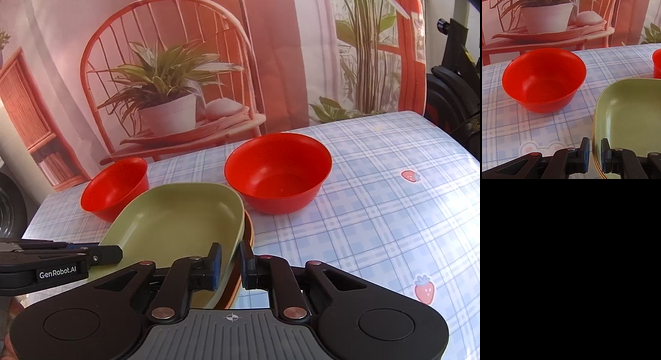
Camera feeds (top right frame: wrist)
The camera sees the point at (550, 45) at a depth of 0.48m.
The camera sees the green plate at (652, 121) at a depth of 0.18m.
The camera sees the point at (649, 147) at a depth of 0.16m.
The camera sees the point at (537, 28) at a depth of 0.43m.
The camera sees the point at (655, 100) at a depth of 0.20m.
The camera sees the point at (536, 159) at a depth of 0.08m.
